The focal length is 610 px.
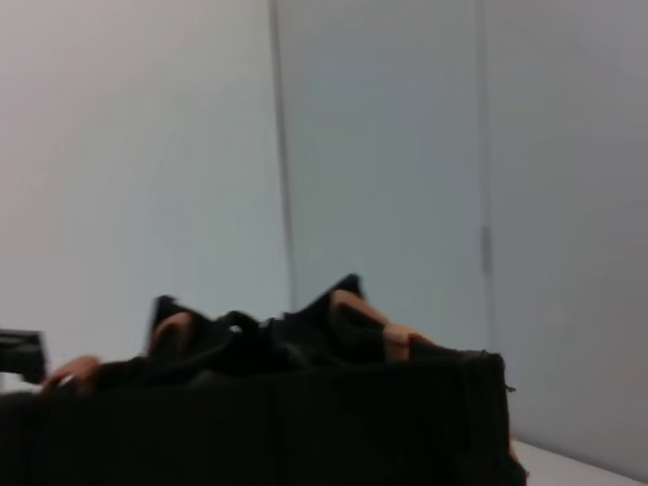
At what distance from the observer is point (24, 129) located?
720 mm

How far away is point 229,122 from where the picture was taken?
34.28 inches

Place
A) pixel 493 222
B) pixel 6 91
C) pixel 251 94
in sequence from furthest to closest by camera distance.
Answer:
pixel 251 94
pixel 6 91
pixel 493 222

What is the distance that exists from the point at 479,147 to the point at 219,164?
40.5 centimetres

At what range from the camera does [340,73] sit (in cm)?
77.6

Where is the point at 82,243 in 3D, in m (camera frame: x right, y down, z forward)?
(-0.307, -0.001, 0.764)

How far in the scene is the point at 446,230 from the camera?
2.120 feet

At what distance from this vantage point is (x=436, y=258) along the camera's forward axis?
0.663 metres

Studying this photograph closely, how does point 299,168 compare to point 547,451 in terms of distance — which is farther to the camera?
point 299,168

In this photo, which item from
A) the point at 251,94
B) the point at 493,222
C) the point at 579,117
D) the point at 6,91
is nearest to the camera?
the point at 579,117

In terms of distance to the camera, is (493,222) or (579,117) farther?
(493,222)

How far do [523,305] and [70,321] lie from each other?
0.537 meters

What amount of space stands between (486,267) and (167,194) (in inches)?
17.34

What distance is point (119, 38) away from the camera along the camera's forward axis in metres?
0.778

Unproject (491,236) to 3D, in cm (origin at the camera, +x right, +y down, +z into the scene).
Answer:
(15.5, -0.8, 59.4)

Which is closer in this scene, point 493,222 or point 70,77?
point 493,222

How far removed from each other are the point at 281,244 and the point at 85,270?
28.4 cm

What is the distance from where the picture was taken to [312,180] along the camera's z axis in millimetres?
866

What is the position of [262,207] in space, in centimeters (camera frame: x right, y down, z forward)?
(-10.1, -5.6, 90.8)

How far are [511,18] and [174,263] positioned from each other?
0.523 metres

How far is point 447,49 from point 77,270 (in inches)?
19.98

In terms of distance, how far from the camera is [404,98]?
67.9cm

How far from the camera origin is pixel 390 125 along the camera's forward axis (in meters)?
0.705
